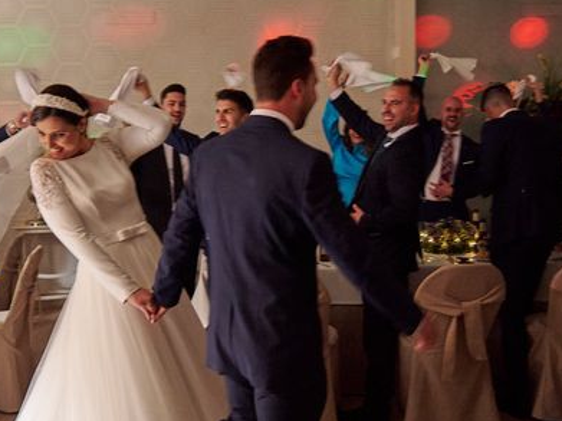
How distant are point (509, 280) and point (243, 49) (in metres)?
3.36

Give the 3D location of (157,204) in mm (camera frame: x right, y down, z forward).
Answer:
(-649, -30, 4043)

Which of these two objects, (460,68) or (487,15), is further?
(487,15)

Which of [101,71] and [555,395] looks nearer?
[555,395]

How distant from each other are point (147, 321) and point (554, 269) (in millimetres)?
2259

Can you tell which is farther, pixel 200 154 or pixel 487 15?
pixel 487 15

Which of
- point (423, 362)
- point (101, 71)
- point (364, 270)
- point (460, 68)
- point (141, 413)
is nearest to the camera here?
point (364, 270)

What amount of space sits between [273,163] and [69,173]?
866mm

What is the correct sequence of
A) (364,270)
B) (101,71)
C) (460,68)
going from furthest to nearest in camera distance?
(101,71) > (460,68) > (364,270)

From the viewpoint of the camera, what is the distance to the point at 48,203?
2.48 m

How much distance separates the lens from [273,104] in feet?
7.04

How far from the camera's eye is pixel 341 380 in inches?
158

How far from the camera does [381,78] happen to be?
4.13 meters

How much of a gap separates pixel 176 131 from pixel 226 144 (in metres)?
2.16

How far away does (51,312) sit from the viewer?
401cm

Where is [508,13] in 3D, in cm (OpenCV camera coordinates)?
(187, -163, 656)

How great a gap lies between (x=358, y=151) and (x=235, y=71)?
143cm

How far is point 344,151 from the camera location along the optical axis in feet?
17.7

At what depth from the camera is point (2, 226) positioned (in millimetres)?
2789

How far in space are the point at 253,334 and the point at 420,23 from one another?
4934 millimetres

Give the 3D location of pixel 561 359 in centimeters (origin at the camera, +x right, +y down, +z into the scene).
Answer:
(127, 68, 361)

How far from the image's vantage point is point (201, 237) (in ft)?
7.79

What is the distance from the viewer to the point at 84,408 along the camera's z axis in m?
2.54
